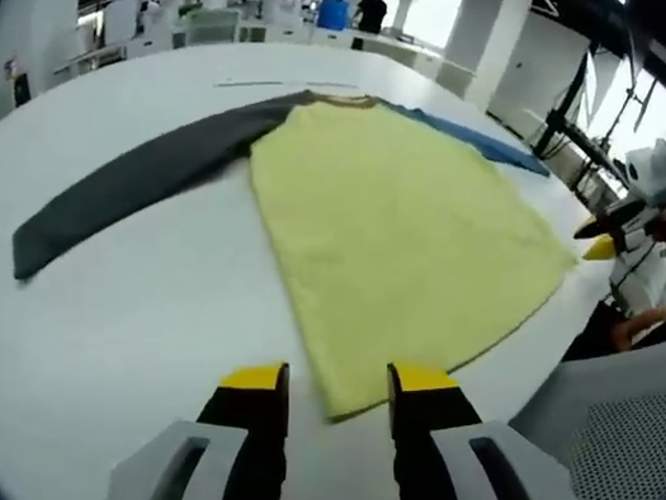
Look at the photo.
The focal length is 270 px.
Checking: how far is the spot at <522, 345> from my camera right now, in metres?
About 0.174 metres.
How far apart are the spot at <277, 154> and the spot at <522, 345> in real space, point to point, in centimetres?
Roughly 28.8 centimetres.
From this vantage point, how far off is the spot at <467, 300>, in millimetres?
Estimated at 192 millimetres.
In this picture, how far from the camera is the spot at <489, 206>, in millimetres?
Its depth is about 285 millimetres.
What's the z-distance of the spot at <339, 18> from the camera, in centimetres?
Roughly 183.1 centimetres.
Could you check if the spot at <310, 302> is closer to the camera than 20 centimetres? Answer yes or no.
Yes.
